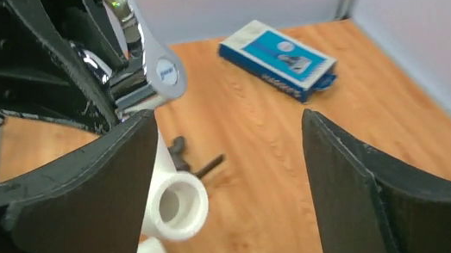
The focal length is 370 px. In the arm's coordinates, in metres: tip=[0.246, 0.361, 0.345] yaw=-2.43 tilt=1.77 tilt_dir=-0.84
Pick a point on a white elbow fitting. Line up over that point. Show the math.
White elbow fitting: pixel (176, 208)
Spot straight below the gripper: (208, 214)
Offset right in the image ~ -0.017 m
Offset up in the image ~ 0.004 m
Image right, in the arm's axes = (cos(yaw), sin(yaw)) = (cos(-2.43), sin(-2.43)) = (-0.757, -0.653)
Image up, in the arm's axes = (-sin(yaw), cos(yaw)) = (0.653, -0.757)
Move = offset right * image right + offset up * image up = -0.017 * (-0.757, -0.653) + 0.004 * (0.653, -0.757) = (0.015, 0.008) m
New position = tip + move = (0.246, 0.361) + (0.015, 0.008) = (0.261, 0.369) m
Length of the move = sqrt(0.015**2 + 0.008**2) = 0.017 m
Lined up before moving (within 0.02 m)? 0.017 < 0.02, so yes
